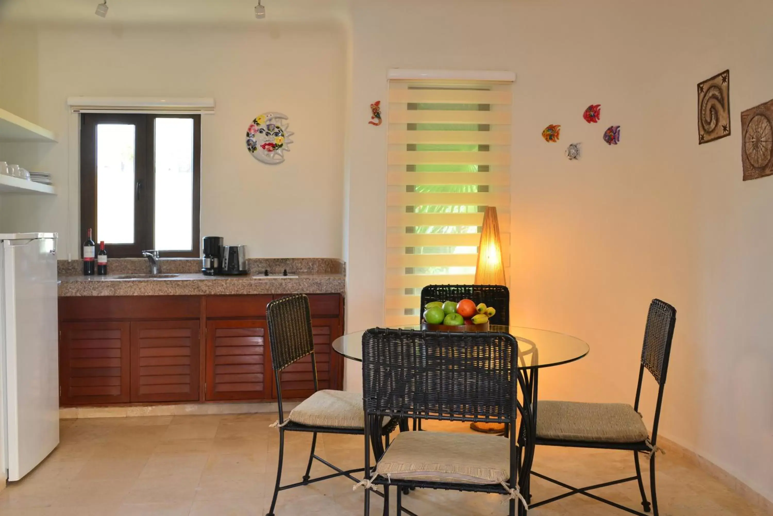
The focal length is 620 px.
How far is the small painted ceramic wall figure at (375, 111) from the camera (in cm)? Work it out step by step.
Endpoints: (376, 100), (375, 126)
Real span ≈ 15.0 cm
Span in the image = sqrt((376 - 375)^2 + (126 - 100)^2) = 26 px
Depth = focal length * real span / span in the image = 620 * 15.0 / 26 = 357.7 cm
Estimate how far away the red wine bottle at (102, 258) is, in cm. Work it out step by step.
Endpoints: (102, 240), (102, 275)
Real span ≈ 22.8 cm
Span in the image = 275 - 240 = 35 px
Depth = focal length * real span / span in the image = 620 * 22.8 / 35 = 403.9 cm
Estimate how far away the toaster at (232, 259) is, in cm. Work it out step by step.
Endpoints: (234, 245), (234, 275)
Real span ≈ 19.4 cm
Span in the image = 275 - 245 = 30 px
Depth = focal length * real span / span in the image = 620 * 19.4 / 30 = 400.9 cm
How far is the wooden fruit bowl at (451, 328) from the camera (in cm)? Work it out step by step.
Endpoints: (420, 326), (489, 326)
Real span ≈ 27.2 cm
Span in the image = 489 - 420 = 69 px
Depth = focal length * real span / span in the image = 620 * 27.2 / 69 = 244.4 cm
